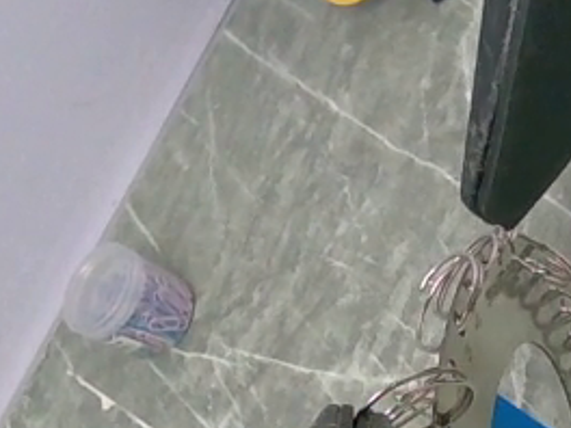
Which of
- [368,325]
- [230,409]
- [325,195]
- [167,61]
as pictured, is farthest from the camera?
[167,61]

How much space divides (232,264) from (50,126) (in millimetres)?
184

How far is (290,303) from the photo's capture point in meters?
0.498

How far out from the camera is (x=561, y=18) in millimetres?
127

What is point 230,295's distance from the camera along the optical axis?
53.3cm

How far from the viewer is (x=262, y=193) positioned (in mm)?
559

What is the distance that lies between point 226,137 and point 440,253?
0.214m

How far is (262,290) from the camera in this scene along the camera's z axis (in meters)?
0.518

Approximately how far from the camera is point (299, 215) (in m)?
0.528

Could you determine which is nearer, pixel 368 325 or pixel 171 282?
pixel 368 325

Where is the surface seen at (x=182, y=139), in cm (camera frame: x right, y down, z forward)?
(-7.3, -5.2, 64.1)

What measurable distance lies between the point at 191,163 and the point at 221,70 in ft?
0.252

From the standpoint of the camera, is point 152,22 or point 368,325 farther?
point 152,22

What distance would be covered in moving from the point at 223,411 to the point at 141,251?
0.160 metres

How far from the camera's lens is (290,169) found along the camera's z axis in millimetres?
551

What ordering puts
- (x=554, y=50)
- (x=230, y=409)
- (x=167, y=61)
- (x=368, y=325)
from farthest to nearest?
(x=167, y=61), (x=230, y=409), (x=368, y=325), (x=554, y=50)

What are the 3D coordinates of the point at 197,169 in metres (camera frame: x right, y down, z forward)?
(-0.060, -0.029, 0.614)

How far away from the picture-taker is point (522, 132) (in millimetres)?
137

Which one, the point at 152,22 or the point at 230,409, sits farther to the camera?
the point at 152,22

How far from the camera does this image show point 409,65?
1.731 feet

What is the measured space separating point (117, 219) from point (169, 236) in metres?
0.066

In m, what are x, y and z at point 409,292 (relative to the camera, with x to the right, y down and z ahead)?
(0.066, 0.042, 0.448)

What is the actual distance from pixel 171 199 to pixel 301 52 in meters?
0.136
